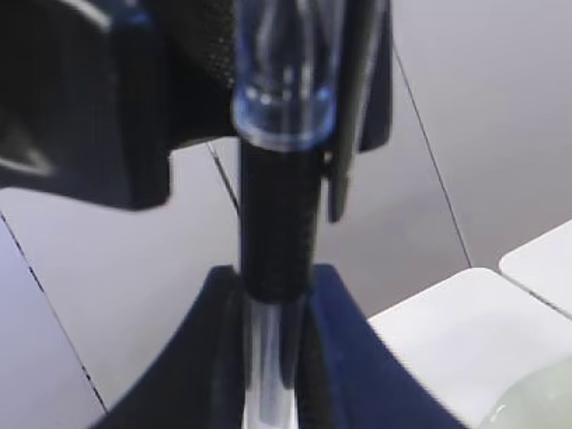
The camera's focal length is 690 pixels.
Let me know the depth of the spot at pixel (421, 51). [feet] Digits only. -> 4.4
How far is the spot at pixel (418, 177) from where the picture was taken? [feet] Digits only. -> 4.7
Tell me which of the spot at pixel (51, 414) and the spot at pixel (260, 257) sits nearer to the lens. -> spot at pixel (260, 257)
